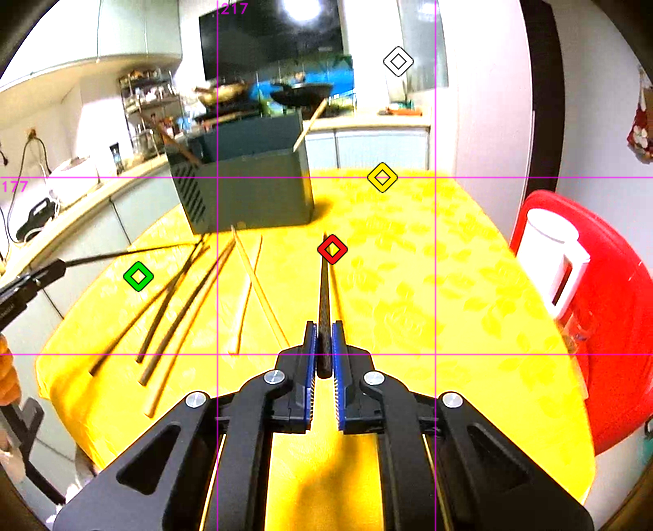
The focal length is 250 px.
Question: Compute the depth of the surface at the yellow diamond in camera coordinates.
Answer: 20.1 in

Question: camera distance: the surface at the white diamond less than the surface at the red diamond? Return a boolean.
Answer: false

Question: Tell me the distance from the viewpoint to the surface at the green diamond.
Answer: 12.3 in

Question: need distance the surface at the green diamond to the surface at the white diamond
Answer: 63.3 in

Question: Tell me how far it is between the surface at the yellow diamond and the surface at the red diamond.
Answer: 11.5 in

